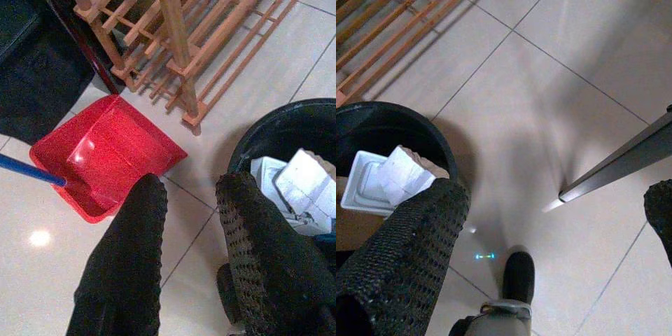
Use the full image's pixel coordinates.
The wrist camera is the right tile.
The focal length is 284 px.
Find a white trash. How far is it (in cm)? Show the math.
Location: (386, 178)
Edge pixels: (384, 194), (417, 162)
Size in pixels = sqrt((417 - 384)^2 + (194 - 162)^2) = 46 px
Real size ≈ 8.7 cm
Depth = focal length * real size / size in pixels = 284 * 8.7 / 46 = 53.7 cm
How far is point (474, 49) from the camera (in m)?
0.751
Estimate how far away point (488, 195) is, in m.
0.666
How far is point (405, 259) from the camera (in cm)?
6.3
